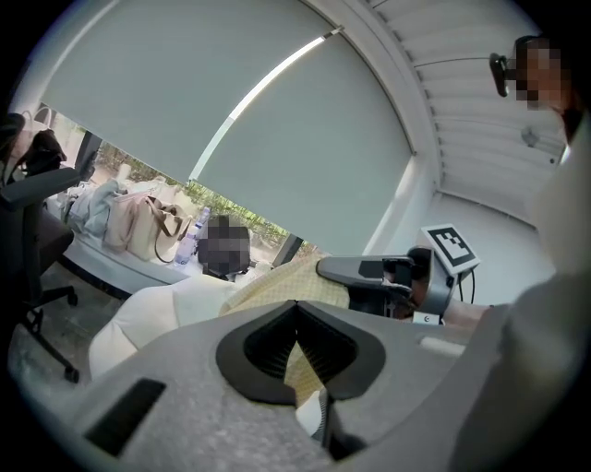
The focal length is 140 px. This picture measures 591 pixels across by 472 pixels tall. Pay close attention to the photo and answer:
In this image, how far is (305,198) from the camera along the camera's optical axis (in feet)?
3.171

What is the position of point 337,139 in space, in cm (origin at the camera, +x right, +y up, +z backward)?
(30.9, 69.5, -91.4)

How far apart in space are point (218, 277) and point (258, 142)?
2.605 ft

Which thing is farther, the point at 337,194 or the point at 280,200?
the point at 337,194

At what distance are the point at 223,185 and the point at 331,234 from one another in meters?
0.917

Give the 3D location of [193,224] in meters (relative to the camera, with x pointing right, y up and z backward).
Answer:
(-0.570, 0.042, -0.673)

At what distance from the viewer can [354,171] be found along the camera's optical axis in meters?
1.088

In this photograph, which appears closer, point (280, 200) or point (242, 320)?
point (242, 320)

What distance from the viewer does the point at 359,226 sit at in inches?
53.90

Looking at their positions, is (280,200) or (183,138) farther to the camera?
(280,200)

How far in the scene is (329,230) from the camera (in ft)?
3.867

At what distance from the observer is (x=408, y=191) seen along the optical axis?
4.703 feet

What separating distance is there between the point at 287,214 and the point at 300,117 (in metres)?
0.649

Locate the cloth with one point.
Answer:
(300,369)

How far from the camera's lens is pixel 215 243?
751mm

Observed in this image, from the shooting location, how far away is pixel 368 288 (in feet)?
0.432

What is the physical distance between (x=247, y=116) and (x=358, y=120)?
90.2 centimetres

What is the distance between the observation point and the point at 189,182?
0.612 meters
